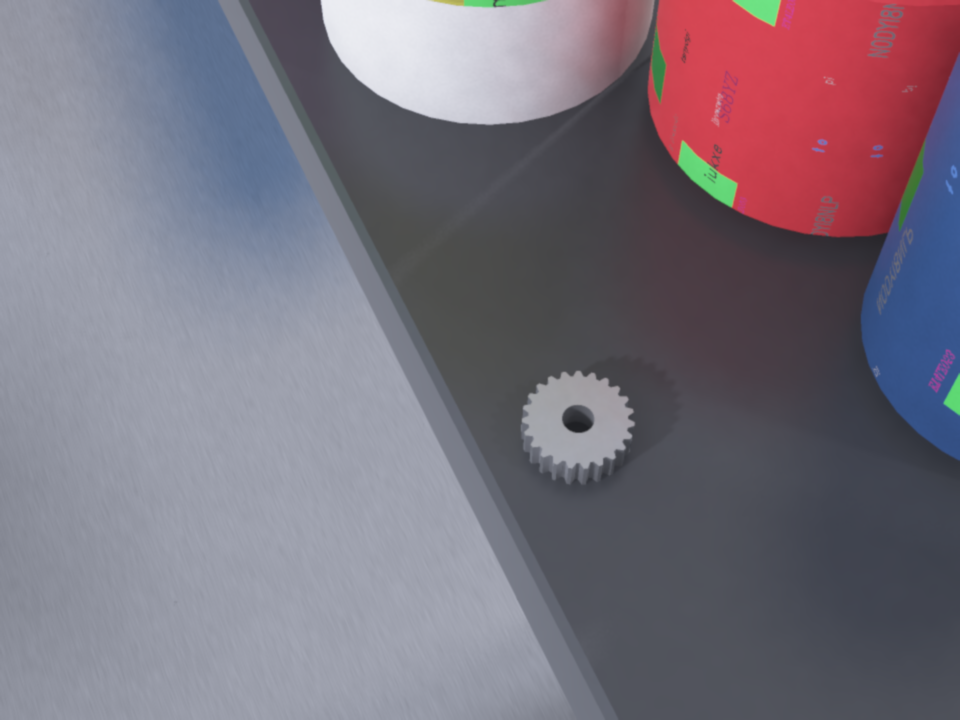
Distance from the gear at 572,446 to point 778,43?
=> 9.3 cm.
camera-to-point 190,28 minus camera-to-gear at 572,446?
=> 99.7 cm.
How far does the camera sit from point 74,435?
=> 108.3 cm.
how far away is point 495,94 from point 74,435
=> 80.1 cm.
